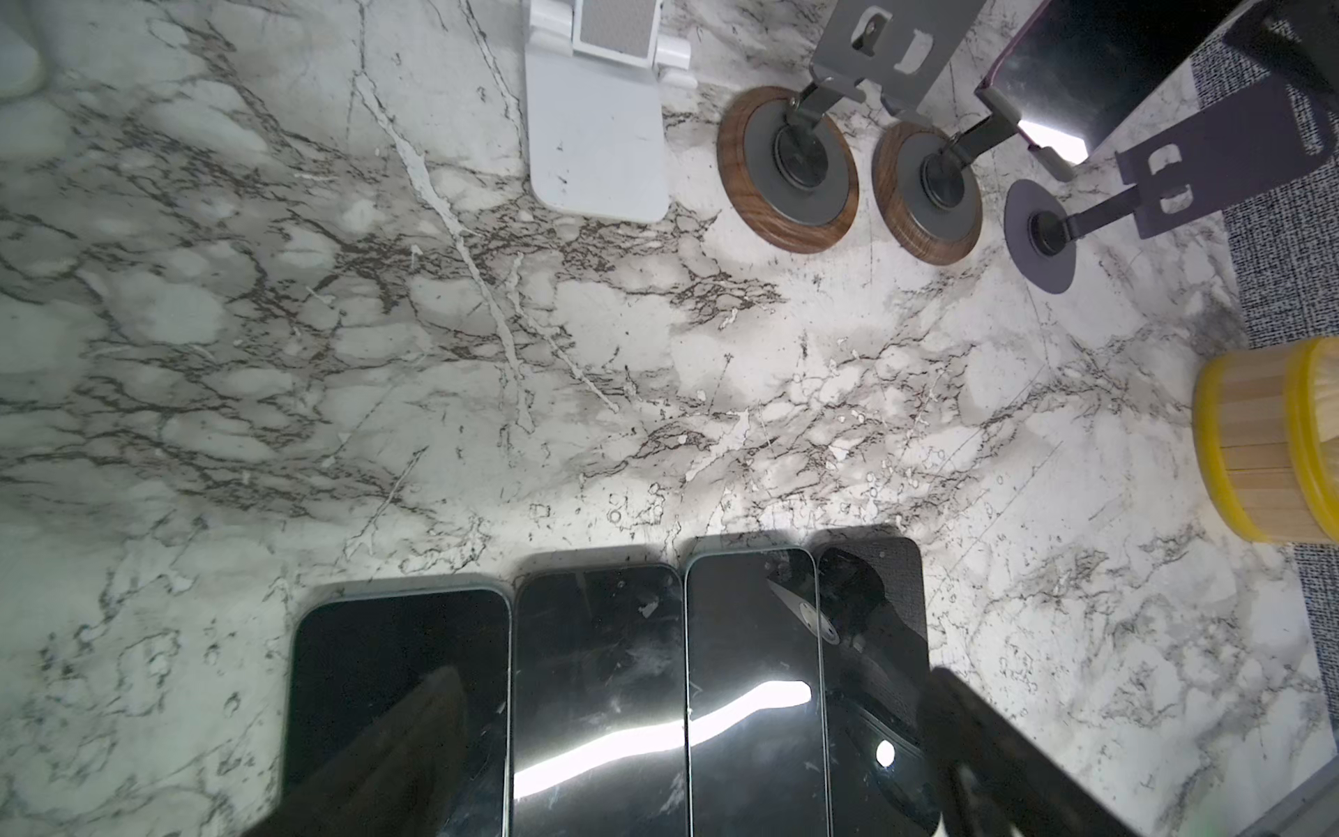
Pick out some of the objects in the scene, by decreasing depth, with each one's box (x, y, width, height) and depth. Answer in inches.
black smartphone: [818, 538, 122, 299]; 9.9 in
black smartphone: [978, 0, 262, 166]; 9.2 in
white phone stand: [525, 0, 171, 223]; 9.1 in
black smartphone: [686, 549, 144, 288]; 8.6 in
black smartphone: [510, 565, 179, 272]; 7.7 in
black smartphone: [282, 588, 228, 249]; 6.5 in

